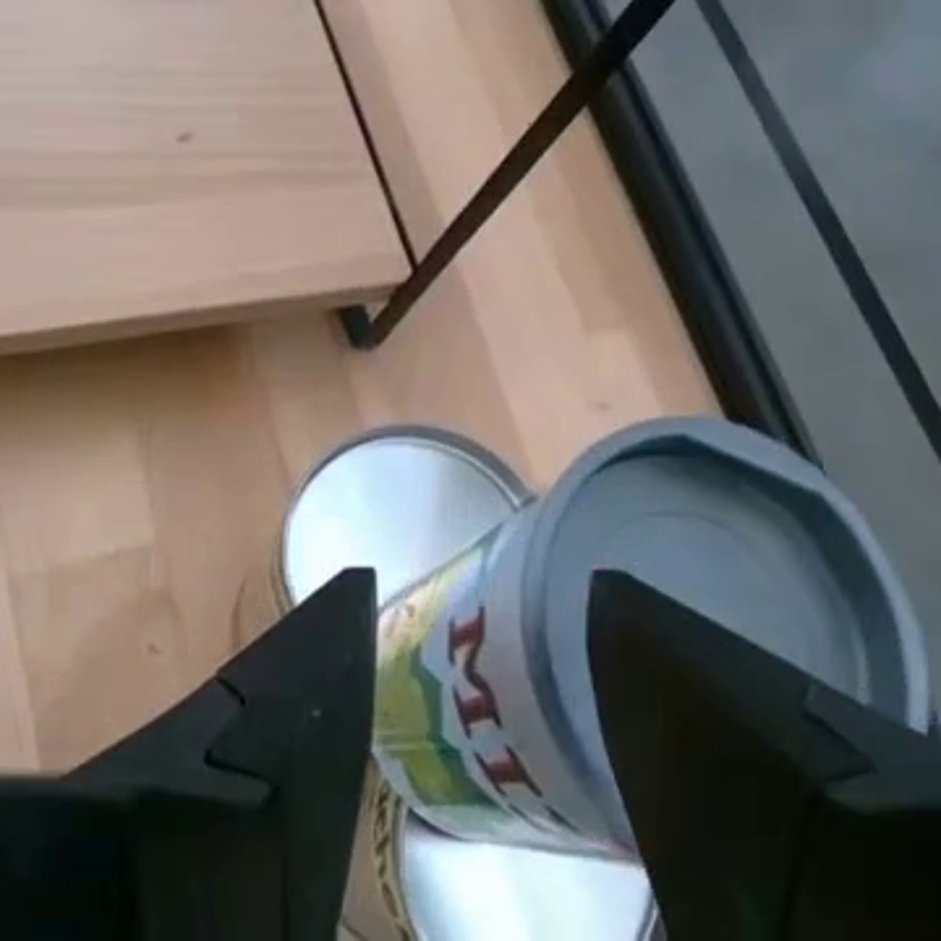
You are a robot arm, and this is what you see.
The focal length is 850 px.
Would the gripper have to move left or right to meet the Mixed can at 720,589?
a) right b) left
Answer:
a
how far is the Mixed can at 720,589 in front of gripper along the direction its pointing
(Unit: centimeters)
Answer:
1.2 cm
